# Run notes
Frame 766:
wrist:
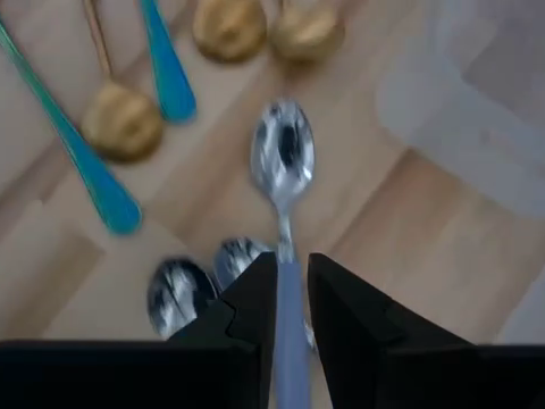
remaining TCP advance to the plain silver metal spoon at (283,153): 0.08 m
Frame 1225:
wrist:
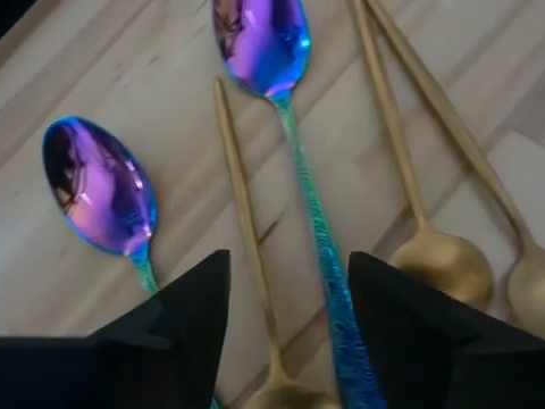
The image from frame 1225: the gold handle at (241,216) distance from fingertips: 0.05 m
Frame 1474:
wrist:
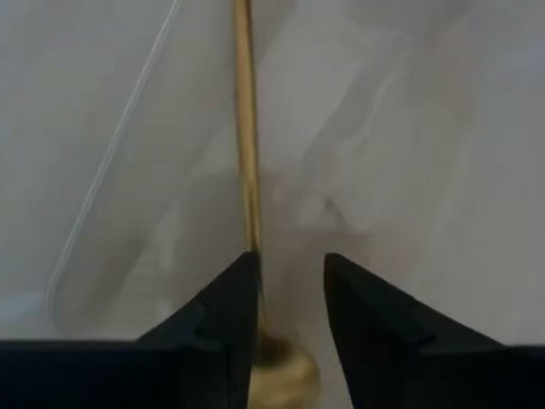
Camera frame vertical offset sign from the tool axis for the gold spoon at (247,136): up
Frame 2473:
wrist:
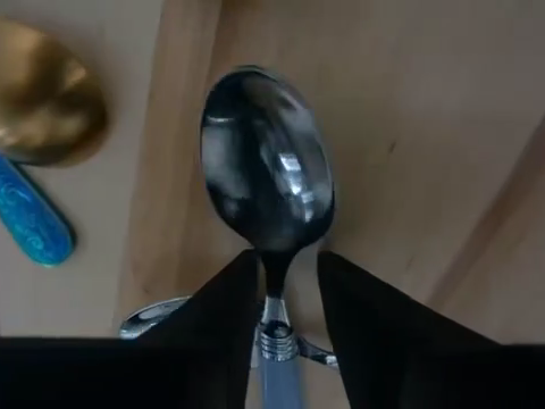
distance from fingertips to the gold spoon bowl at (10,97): 0.08 m
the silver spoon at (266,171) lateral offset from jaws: left: 0.01 m
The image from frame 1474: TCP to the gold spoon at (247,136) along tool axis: 0.03 m
